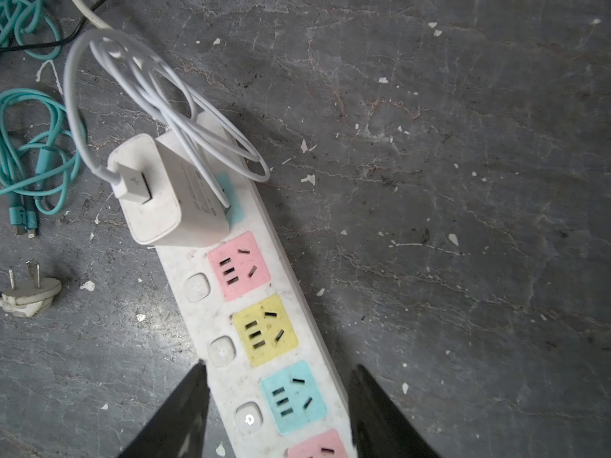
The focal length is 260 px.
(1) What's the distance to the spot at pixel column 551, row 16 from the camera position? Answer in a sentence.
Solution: The estimated depth of the spot at pixel column 551, row 16 from the camera is 0.205 meters.
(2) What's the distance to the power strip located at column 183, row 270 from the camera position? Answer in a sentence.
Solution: The estimated depth of the power strip located at column 183, row 270 from the camera is 0.164 meters.
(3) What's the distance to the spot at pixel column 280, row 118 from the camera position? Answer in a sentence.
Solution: The estimated depth of the spot at pixel column 280, row 118 from the camera is 0.200 meters.
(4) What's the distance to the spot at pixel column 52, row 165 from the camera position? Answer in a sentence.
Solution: The estimated depth of the spot at pixel column 52, row 165 from the camera is 0.193 meters.
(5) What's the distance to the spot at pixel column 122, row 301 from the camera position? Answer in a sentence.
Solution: The estimated depth of the spot at pixel column 122, row 301 from the camera is 0.192 meters.
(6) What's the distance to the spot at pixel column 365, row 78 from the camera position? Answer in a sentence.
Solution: The estimated depth of the spot at pixel column 365, row 78 from the camera is 0.202 meters.
